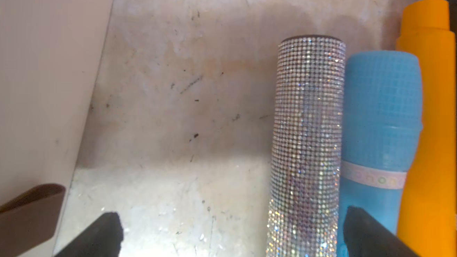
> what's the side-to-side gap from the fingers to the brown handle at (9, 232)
left: 82 mm
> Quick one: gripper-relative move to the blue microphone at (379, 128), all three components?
right: 80 mm, up: 18 mm, forward: 45 mm
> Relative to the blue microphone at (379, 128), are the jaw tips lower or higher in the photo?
lower
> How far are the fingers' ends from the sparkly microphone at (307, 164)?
around 54 mm
